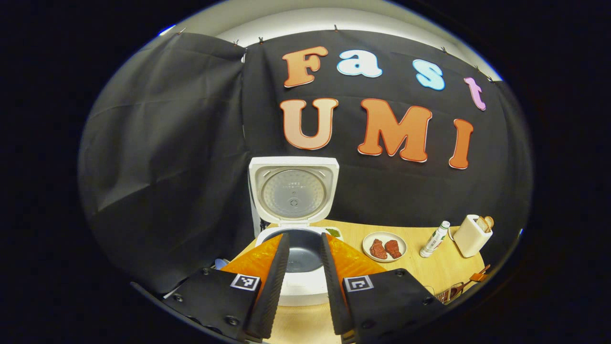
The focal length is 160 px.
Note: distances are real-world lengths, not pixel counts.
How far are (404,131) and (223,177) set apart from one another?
3.310ft

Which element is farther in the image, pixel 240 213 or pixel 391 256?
pixel 240 213

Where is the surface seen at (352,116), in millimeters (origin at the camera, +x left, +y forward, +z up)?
(-230, 665, 307)

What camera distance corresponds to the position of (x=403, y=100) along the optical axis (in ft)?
1.718

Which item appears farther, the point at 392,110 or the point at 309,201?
the point at 392,110

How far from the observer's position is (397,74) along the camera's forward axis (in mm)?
492

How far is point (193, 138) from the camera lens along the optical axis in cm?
59.4

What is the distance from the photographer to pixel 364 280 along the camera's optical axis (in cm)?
6.0

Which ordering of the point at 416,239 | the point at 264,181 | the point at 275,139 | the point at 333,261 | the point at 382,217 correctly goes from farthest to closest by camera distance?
the point at 275,139 → the point at 382,217 → the point at 416,239 → the point at 264,181 → the point at 333,261

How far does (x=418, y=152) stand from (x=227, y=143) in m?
1.023

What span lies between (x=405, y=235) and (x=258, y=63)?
1423 millimetres

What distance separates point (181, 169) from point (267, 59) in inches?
34.97

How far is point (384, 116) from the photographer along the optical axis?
0.593 m

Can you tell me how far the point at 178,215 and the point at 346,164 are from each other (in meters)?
0.914

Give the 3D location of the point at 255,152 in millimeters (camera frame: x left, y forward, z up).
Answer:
(324, 973, 151)

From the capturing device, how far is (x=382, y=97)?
57.1 cm

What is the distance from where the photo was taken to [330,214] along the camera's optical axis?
33.30 inches

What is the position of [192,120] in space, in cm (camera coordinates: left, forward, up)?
(54.7, 55.6, 28.7)

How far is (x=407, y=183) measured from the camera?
604 mm

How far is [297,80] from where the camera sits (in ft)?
2.334

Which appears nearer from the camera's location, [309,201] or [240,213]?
[309,201]

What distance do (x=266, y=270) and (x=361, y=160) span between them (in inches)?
27.63

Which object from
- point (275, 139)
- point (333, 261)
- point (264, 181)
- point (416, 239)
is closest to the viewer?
point (333, 261)
